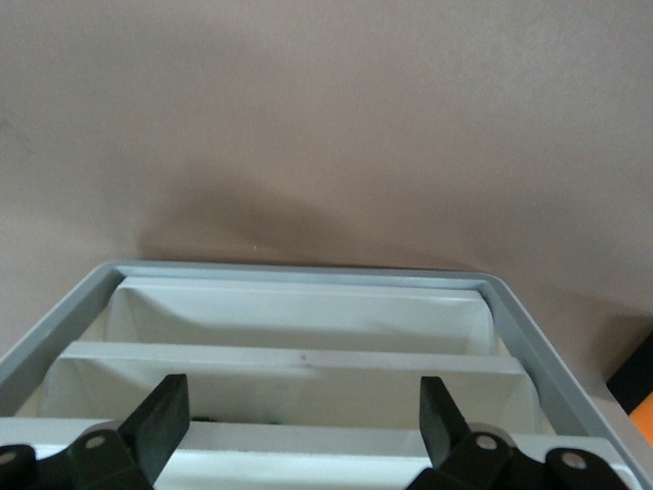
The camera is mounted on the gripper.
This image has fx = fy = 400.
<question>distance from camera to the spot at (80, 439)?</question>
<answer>Roughly 10.5 cm.</answer>
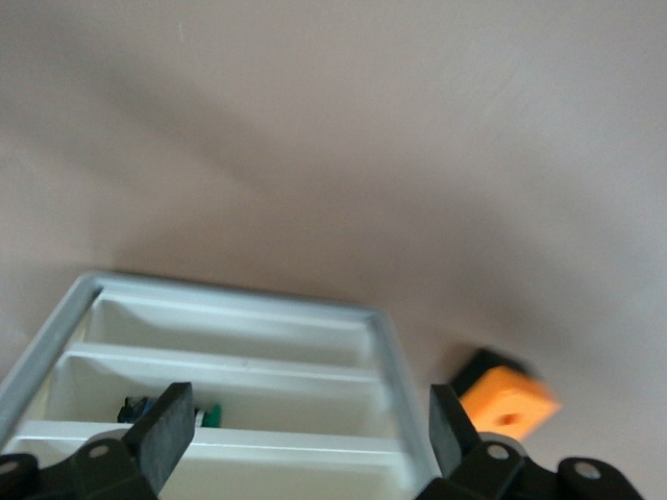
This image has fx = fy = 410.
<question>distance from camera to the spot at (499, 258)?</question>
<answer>Roughly 39.7 cm.</answer>
